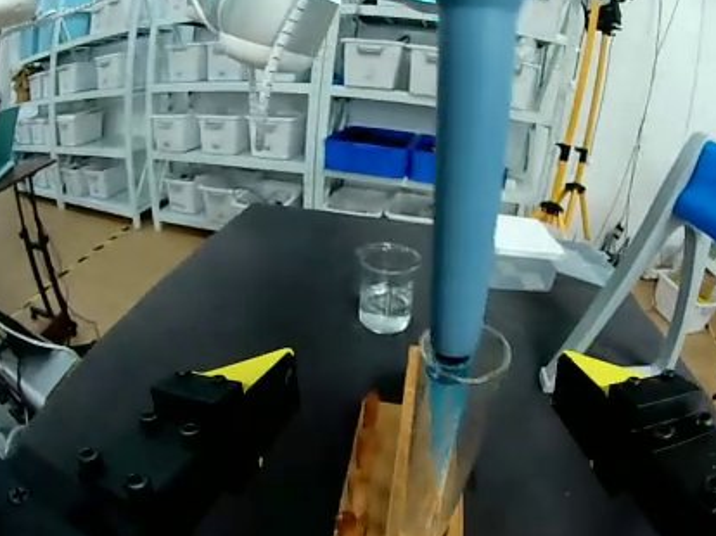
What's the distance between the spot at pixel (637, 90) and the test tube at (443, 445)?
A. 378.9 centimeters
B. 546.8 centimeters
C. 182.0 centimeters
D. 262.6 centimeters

D

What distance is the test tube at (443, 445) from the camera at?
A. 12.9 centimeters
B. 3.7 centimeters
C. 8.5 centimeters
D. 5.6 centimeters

C

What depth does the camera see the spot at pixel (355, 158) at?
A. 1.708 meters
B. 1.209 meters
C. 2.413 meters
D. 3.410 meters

A

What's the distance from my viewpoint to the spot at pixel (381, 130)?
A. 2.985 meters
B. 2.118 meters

B

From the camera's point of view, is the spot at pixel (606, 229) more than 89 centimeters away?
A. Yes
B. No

A

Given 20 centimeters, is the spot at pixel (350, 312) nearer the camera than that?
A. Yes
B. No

B

